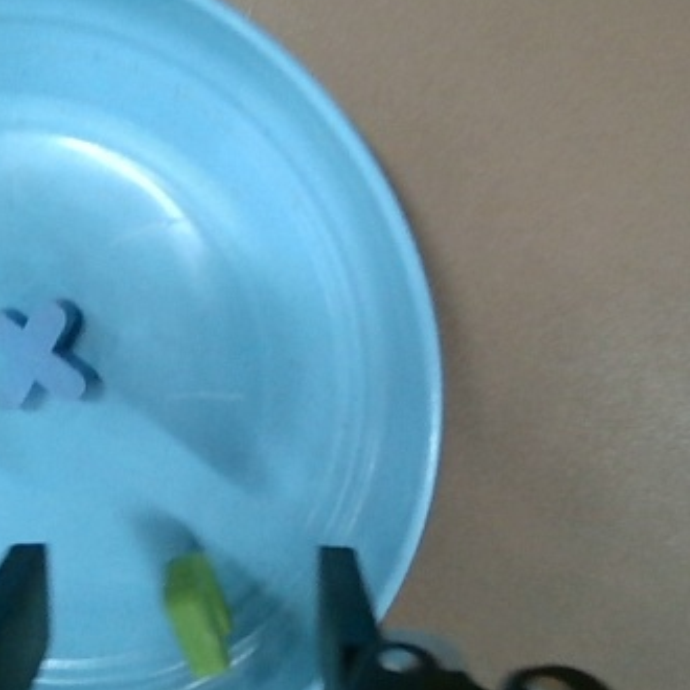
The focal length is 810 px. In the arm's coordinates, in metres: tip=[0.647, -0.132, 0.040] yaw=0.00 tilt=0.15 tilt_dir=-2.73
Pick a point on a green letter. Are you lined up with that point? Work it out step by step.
Green letter: at (199, 611)
Spot straight below the gripper: (208, 540)
Error right in the picture ≈ 0.000 m
Error up in the picture ≈ -0.011 m
Picture right, in the arm's axes = (cos(yaw), sin(yaw)) = (cos(0.00), sin(0.00)) = (1.000, 0.000)
Picture up, in the arm's axes = (-sin(yaw), cos(yaw)) = (0.000, 1.000)
Move = error right * picture right + error up * picture up = 0.000 * (1.000, 0.000) + (-0.011) * (0.000, 1.000) = (0.000, -0.011) m
Goal = tip + move = (0.647, -0.132) + (0.000, -0.011) = (0.647, -0.143) m
Distance to move = sqrt(0.000^2 + (-0.011)^2) = 0.011 m
Lined up (within 0.02 m)? 0.011 < 0.02, so yes
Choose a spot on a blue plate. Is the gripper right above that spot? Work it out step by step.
Blue plate: at (243, 136)
Spot straight below the gripper: (208, 540)
Error right in the picture ≈ 0.011 m
Error up in the picture ≈ 0.097 m
Picture right, in the arm's axes = (cos(yaw), sin(yaw)) = (cos(0.00), sin(0.00)) = (1.000, 0.000)
Picture up, in the arm's axes = (-sin(yaw), cos(yaw)) = (0.000, 1.000)
Move = error right * picture right + error up * picture up = 0.011 * (1.000, 0.000) + 0.097 * (0.000, 1.000) = (0.011, 0.097) m
Goal = tip + move = (0.647, -0.132) + (0.011, 0.097) = (0.658, -0.035) m
Distance to move = sqrt(0.011^2 + 0.097^2) = 0.098 m
Lined up (within 0.02 m)? 0.098 >= 0.02, so no
